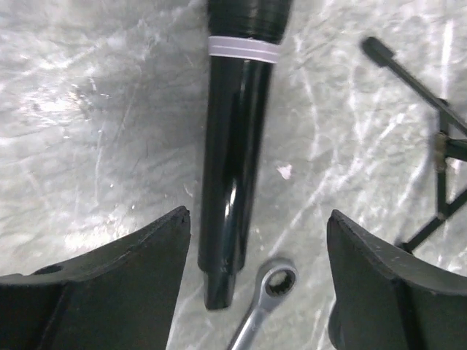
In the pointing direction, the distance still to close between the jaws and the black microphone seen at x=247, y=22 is 6.9 centimeters.
